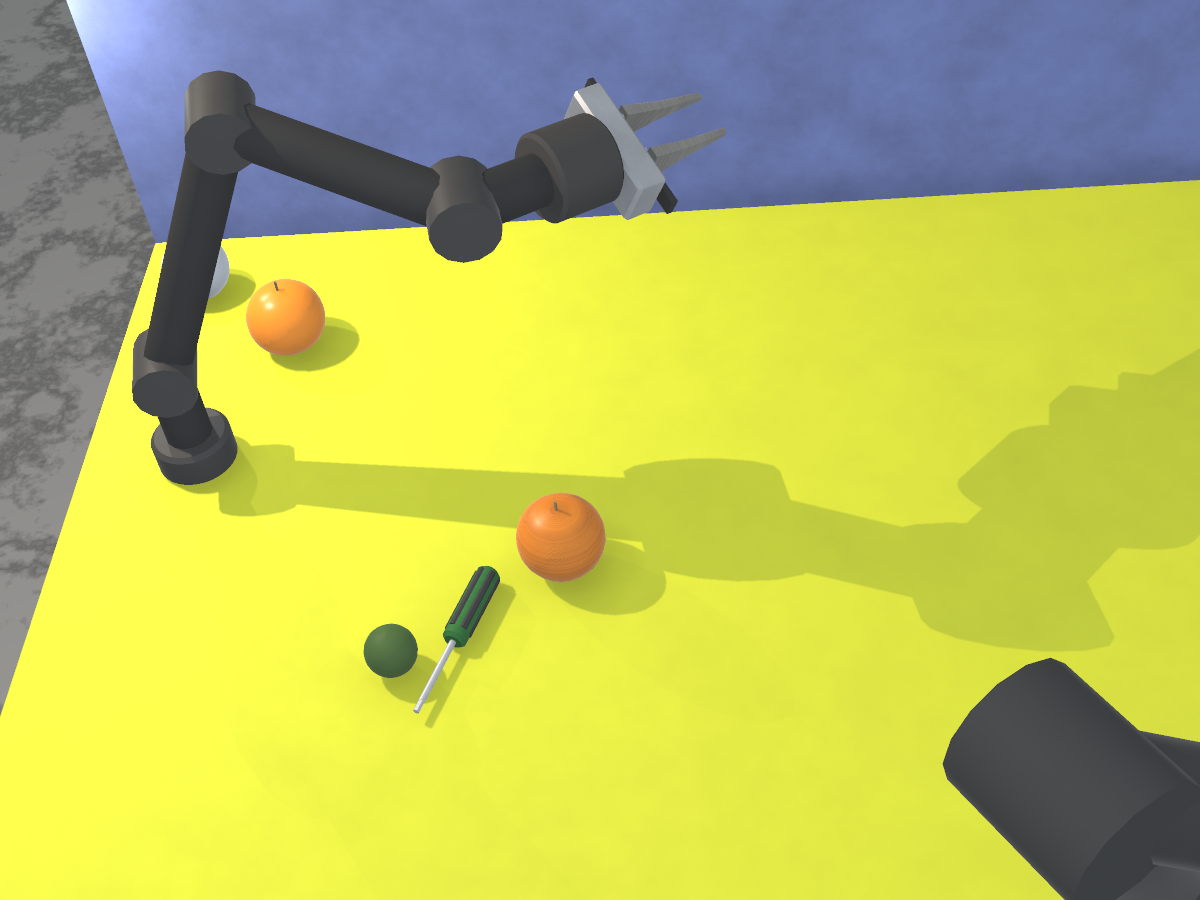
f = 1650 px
Relative to the camera, the point at [186, 846] sits at a depth of 1.23 metres.
Of the point at [449, 356] and the ball at [390, 650], the more distant from the viewpoint is the point at [449, 356].
The range from the camera to the screwdriver at [464, 620] is 1.32 metres.
Seen from the camera, of the point at [227, 320] and the point at [165, 367] the further one is the point at [227, 320].
The segment joining the ball at [390, 650] and the screwdriver at [464, 620] has a length of 0.07 metres.
The point at [190, 458] appears at a camera distance of 1.46 metres.
The point at [327, 514] lies at roughly 1.45 metres from the camera.
The point at [327, 514] and the point at [449, 356] sit about 0.22 metres from each other.
